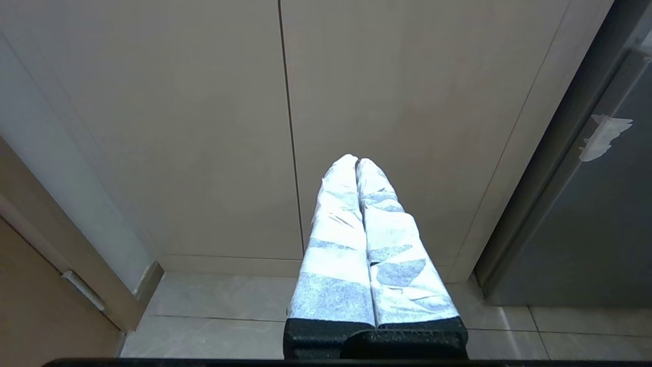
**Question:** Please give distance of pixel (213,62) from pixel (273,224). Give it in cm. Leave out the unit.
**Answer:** 54.0

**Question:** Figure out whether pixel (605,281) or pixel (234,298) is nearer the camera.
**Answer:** pixel (605,281)

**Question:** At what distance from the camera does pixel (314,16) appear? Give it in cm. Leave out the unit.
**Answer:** 64.7

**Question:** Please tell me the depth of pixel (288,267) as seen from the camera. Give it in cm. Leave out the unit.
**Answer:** 124.9

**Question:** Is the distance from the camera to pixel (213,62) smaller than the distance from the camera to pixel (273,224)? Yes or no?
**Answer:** Yes

